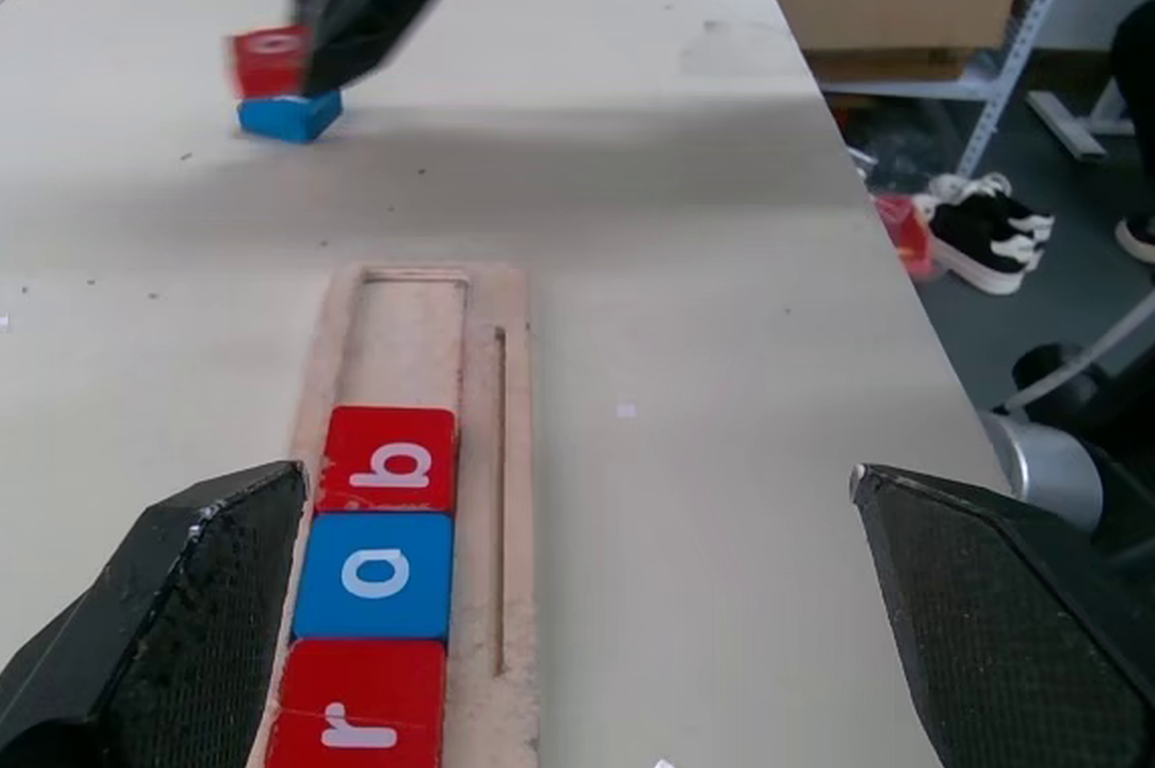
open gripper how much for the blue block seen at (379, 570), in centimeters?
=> 3.1 cm
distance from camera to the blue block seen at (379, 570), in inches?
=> 6.6 in
